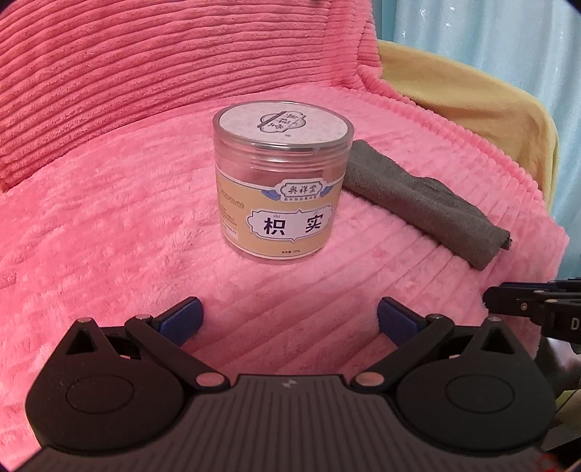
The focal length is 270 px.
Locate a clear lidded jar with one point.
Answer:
(281,181)

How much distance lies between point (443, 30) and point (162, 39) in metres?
0.66

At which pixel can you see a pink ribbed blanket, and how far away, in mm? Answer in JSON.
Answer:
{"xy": [108, 224], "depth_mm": 193}

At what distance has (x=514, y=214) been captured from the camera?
10.26 inches

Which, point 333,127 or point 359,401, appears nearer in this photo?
point 359,401

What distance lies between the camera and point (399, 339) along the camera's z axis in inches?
4.53

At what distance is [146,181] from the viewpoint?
0.24 metres

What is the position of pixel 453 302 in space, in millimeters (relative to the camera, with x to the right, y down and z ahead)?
(115, 46, 171)

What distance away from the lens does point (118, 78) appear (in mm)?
270

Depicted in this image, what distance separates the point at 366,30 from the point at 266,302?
65.2cm

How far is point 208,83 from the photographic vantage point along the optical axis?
37.2cm

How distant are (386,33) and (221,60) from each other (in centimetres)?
51.5

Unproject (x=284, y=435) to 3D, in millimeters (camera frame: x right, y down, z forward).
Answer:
(-2, 39, 44)

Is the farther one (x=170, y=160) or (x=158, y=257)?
(x=170, y=160)

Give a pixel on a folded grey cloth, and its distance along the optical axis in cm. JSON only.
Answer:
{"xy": [420, 203], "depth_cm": 20.5}

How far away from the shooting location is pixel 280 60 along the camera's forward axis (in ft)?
1.46

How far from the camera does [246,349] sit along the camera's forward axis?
0.459 feet

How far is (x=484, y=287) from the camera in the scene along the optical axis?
181mm

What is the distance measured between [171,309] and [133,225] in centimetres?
11.9

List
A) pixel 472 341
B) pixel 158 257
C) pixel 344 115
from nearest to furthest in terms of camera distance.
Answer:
pixel 472 341
pixel 158 257
pixel 344 115
